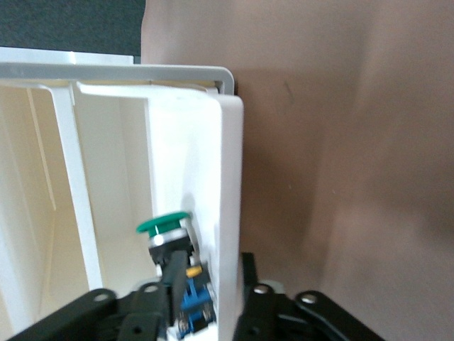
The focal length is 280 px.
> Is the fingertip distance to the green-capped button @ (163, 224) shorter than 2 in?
No
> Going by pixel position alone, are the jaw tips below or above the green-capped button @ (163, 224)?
Below
